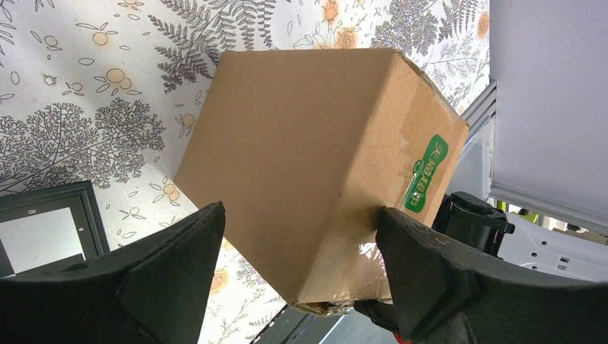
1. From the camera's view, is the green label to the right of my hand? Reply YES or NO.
YES
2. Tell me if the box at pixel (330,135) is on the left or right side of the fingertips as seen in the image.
right
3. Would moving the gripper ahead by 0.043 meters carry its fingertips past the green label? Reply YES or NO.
YES
